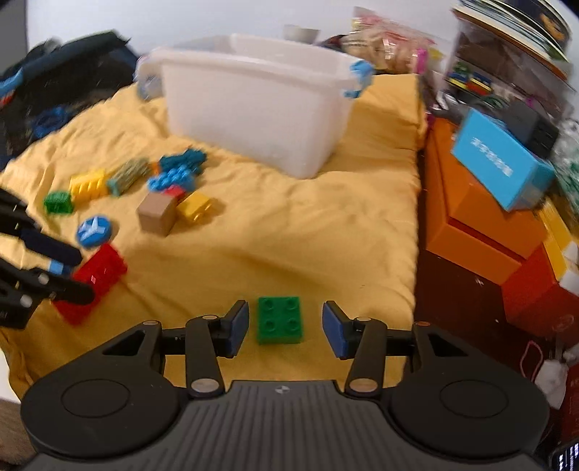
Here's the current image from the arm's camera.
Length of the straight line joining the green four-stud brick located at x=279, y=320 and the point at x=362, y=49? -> 61.3 cm
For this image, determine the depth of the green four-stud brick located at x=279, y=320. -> 18.4 cm
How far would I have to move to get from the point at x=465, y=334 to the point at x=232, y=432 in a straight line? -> 27.1 cm
